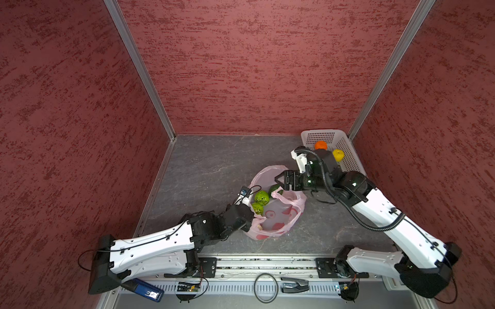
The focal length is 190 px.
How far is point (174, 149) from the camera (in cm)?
116.1
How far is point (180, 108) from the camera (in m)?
1.116
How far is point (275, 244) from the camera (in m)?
0.816
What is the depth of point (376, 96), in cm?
103.1
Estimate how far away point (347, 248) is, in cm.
67.8
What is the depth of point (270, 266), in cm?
76.9
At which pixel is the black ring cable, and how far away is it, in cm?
(266, 273), 74.7 cm
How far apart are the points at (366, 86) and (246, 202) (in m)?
0.908
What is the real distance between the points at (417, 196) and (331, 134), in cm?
51.2
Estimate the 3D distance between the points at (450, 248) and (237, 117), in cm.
101.6
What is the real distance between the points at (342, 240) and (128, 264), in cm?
80.4
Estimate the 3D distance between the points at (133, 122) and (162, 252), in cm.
67.2
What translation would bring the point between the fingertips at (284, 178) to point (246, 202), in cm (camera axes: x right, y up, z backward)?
-13.8, -7.7, 5.5
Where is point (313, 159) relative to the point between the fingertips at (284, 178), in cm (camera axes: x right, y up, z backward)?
4.8, 7.7, 18.9
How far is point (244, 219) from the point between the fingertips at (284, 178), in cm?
24.3
